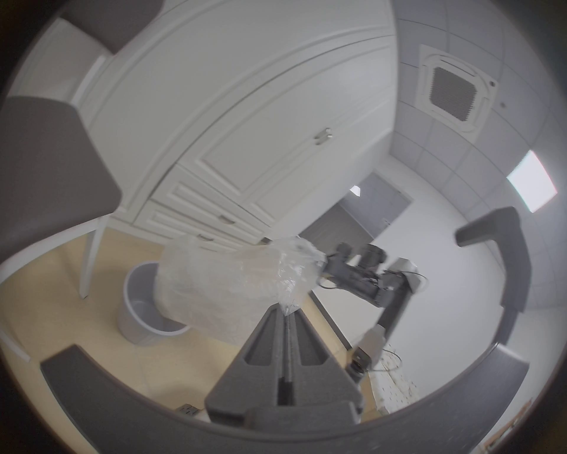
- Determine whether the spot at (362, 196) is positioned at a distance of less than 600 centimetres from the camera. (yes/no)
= yes
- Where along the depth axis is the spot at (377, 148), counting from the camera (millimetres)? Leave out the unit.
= 2090
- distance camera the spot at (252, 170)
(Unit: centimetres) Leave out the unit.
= 69.7
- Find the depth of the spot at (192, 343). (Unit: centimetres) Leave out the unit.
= 47.9
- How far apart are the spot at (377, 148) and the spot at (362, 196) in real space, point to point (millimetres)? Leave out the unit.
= 2115
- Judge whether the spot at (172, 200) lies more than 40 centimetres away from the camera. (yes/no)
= yes
